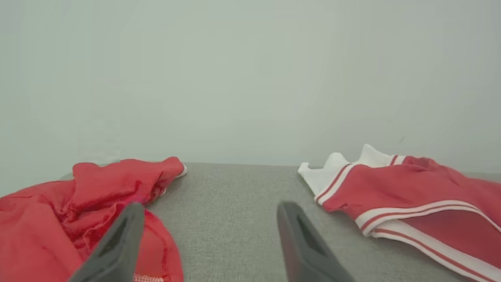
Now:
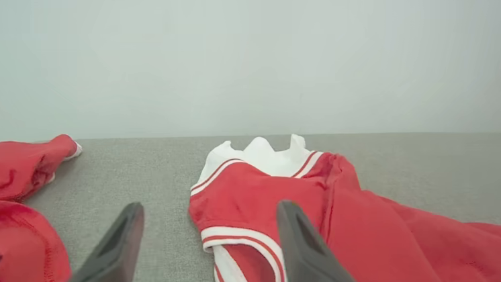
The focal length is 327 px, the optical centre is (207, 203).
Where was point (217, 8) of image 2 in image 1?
[317, 48]
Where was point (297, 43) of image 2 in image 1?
[396, 80]
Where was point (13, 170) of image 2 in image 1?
[138, 182]
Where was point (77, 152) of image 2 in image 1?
[184, 172]
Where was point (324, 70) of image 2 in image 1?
[425, 107]
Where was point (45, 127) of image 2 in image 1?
[151, 151]
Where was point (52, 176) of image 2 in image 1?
[164, 190]
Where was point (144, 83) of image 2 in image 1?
[242, 116]
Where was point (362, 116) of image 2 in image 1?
[467, 155]
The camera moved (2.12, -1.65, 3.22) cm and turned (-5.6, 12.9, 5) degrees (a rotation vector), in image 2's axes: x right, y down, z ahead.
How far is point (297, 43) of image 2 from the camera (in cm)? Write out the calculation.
In image 1: (396, 80)
Lens distortion: small
Corrected for the turn = (396, 80) rotated by (5.6, -12.9, -5) degrees = (302, 43)
Parallax in x = 302 - 297 = 5 px, too small to triangulate
Depth by eye ≈ 57.0 cm
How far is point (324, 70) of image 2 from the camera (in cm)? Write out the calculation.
In image 1: (425, 107)
Lens distortion: small
Corrected for the turn = (425, 107) rotated by (5.6, -12.9, -5) degrees = (327, 69)
Parallax in x = 327 - 324 = 3 px, too small to triangulate
Depth by eye ≈ 60.2 cm
